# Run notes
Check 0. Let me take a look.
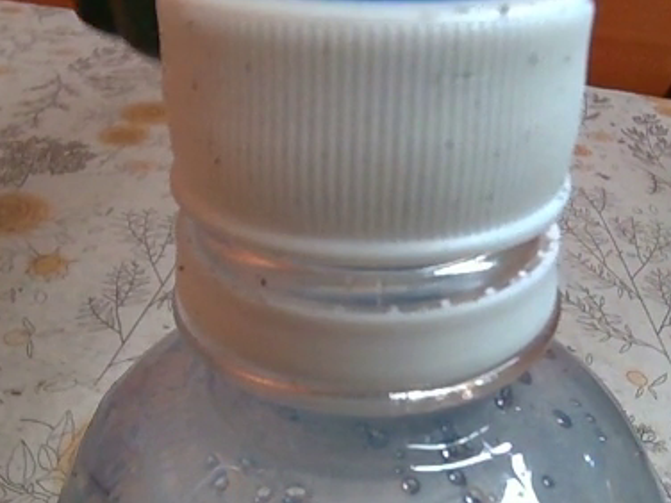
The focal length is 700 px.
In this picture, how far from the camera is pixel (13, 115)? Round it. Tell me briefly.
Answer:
Looking through the camera, pixel (13, 115) is about 17 inches away.
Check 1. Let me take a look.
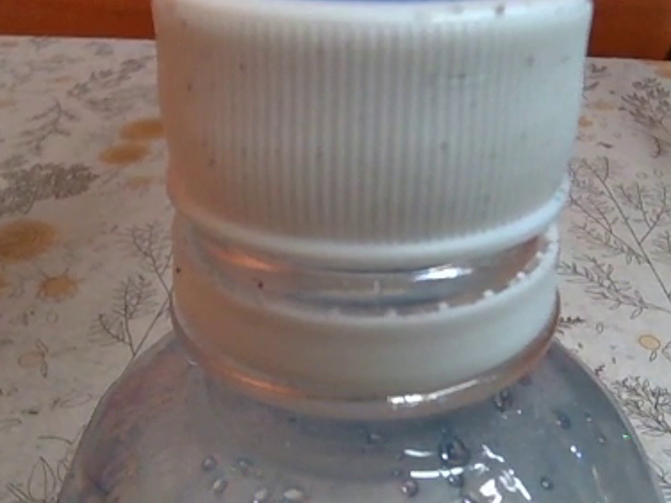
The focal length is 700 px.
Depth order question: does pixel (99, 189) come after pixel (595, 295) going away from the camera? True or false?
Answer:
true
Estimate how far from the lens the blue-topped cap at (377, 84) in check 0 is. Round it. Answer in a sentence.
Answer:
The camera sees the blue-topped cap at (377, 84) in check 0 at a depth of 2 inches.
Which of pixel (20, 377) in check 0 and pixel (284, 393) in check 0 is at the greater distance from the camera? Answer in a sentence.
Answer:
Between pixel (20, 377) in check 0 and pixel (284, 393) in check 0, the more distant from the lens is pixel (20, 377) in check 0.
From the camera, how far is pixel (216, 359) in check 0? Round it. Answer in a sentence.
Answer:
The camera sees pixel (216, 359) in check 0 at a depth of 3 inches.
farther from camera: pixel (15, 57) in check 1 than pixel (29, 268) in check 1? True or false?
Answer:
true
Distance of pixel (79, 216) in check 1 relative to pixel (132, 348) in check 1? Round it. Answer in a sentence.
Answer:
The distance of pixel (132, 348) in check 1 from pixel (79, 216) in check 1 is about 5 inches.
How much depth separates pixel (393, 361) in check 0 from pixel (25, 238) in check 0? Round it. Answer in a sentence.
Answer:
Measured from the camera, pixel (25, 238) in check 0 sits behind pixel (393, 361) in check 0 by 10 inches.
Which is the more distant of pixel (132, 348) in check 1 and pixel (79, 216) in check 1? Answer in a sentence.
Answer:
Comparing pixel (79, 216) in check 1 and pixel (132, 348) in check 1, the more distant object is pixel (79, 216) in check 1.
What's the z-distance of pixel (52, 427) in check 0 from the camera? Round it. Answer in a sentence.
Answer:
From where the picture was taken, pixel (52, 427) in check 0 is about 9 inches away.
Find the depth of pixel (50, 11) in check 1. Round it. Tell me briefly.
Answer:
The camera depth at pixel (50, 11) in check 1 is 28 inches.
